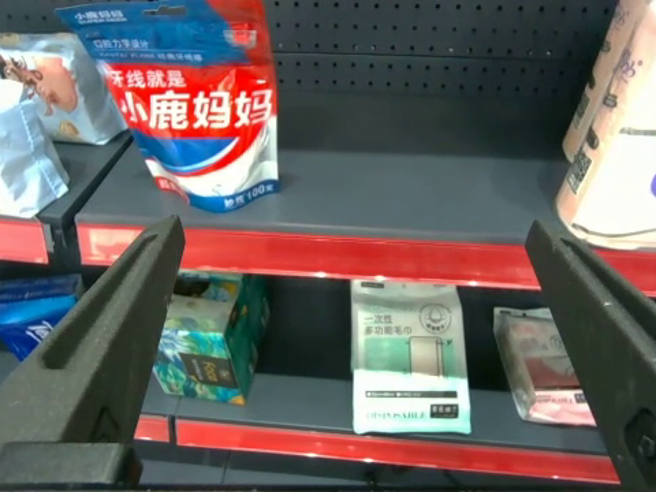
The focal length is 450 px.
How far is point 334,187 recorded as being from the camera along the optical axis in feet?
1.484

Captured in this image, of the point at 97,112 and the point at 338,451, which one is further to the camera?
the point at 338,451

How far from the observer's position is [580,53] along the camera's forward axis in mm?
560

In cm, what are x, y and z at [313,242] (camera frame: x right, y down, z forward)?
(-1.3, -0.3, 39.9)

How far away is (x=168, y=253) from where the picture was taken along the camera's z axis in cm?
12.3

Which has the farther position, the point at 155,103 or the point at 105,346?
the point at 155,103

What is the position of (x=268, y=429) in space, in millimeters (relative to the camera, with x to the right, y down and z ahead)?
(-86, 265, 646)

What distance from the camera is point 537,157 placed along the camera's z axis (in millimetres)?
500

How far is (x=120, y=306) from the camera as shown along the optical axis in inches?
3.79

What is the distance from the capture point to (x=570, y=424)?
2.202 feet

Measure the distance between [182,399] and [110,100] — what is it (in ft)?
1.391

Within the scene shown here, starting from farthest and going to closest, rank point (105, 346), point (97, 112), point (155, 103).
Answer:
point (97, 112) → point (155, 103) → point (105, 346)

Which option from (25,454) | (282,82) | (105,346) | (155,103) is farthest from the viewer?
(282,82)

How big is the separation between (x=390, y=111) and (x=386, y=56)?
7.0cm

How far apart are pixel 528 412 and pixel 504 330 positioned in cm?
14.2

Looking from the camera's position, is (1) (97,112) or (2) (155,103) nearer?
(2) (155,103)

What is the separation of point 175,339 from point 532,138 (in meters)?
0.496

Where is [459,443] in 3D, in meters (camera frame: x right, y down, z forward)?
(0.187, 0.282, 0.644)

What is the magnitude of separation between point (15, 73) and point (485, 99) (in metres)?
0.540

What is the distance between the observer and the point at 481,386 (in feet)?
2.367

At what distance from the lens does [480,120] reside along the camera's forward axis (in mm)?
559

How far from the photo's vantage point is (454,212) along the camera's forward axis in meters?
0.423

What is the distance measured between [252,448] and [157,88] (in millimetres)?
519
